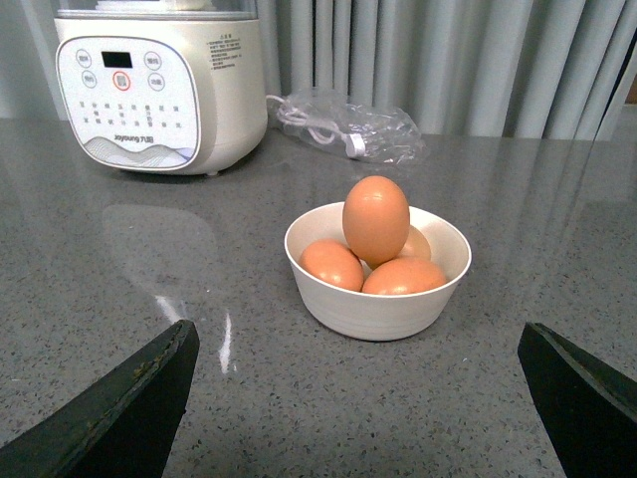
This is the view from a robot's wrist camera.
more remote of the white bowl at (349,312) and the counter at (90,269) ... The counter.
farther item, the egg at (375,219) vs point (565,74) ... Point (565,74).
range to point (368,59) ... 60 cm.
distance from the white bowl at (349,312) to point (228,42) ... 32 cm.
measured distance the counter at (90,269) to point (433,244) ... 26 cm.
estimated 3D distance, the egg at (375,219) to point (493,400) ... 12 cm.
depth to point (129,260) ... 32 cm.
